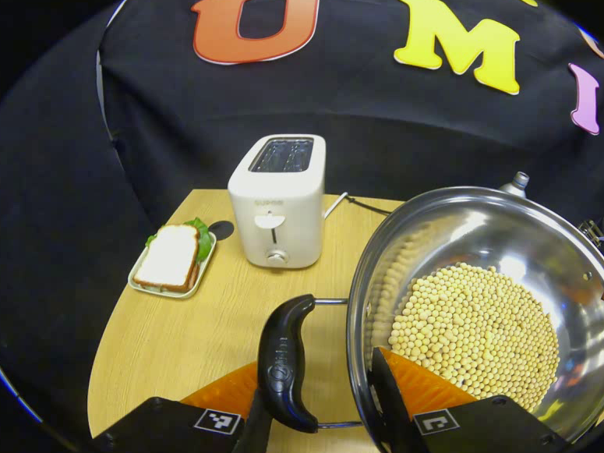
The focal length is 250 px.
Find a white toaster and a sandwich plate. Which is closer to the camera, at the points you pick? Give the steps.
White toaster: pixel (277, 199), depth: about 27.5 cm
Sandwich plate: pixel (172, 260), depth: about 32.2 cm
Compare the depths: 27.5 < 32.2
Answer: white toaster
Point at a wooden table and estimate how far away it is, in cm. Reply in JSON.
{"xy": [174, 339], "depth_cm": 27.0}
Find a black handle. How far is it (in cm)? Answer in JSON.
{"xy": [284, 362], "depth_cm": 10.7}
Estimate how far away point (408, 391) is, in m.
0.09
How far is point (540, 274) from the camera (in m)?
0.21
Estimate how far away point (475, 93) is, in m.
0.42
